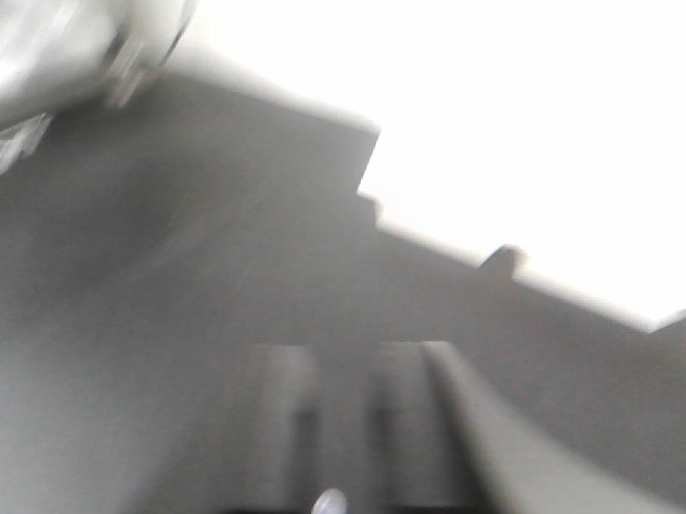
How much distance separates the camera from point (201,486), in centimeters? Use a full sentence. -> The camera is separated from point (201,486) by 7 centimeters.
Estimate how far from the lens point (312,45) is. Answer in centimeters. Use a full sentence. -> Point (312,45) lies at roughly 76 centimeters from the camera.
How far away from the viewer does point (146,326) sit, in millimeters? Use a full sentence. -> From the lens, point (146,326) is about 479 millimeters away.
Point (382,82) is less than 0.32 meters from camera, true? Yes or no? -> No
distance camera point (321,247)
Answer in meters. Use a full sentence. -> From where the picture was taken, point (321,247) is about 0.60 meters away.
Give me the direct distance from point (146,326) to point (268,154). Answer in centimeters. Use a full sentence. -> The distance of point (146,326) from point (268,154) is about 39 centimeters.
